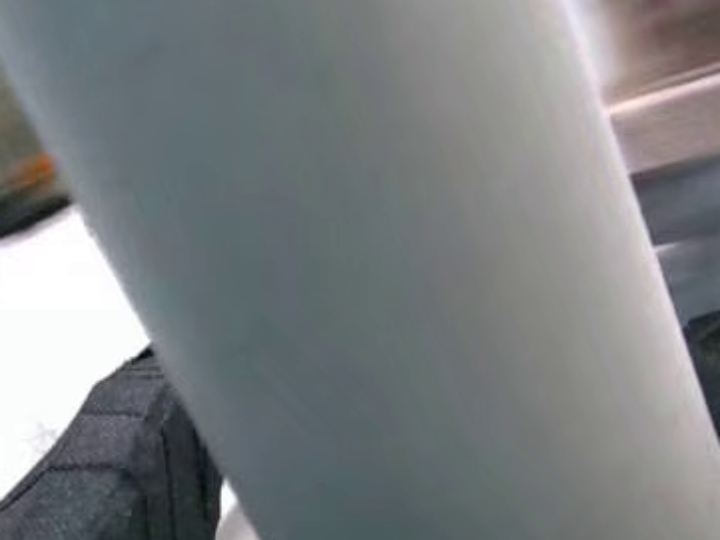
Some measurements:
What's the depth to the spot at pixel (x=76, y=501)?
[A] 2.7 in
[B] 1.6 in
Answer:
A
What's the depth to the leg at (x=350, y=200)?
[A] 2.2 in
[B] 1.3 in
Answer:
A
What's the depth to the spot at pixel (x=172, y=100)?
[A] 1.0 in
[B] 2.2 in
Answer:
B
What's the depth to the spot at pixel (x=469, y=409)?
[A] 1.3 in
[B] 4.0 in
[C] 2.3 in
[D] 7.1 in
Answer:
C
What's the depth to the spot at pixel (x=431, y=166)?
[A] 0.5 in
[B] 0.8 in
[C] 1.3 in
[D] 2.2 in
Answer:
D
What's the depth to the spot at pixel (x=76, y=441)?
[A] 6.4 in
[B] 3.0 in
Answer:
B
